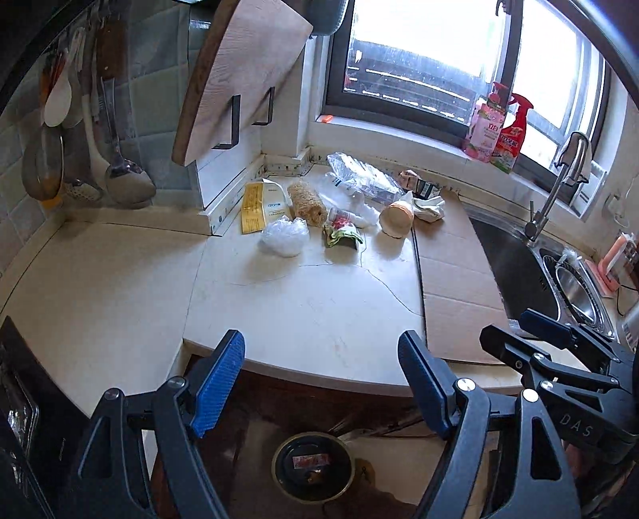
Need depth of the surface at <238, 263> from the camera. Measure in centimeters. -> 34.4 centimeters
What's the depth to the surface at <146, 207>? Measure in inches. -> 14.1 inches
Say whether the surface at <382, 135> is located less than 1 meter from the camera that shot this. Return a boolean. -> True
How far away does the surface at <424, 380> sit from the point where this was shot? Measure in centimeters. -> 8.1 centimeters
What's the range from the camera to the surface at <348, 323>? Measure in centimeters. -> 29.3 centimeters
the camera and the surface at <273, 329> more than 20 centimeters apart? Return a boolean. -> True
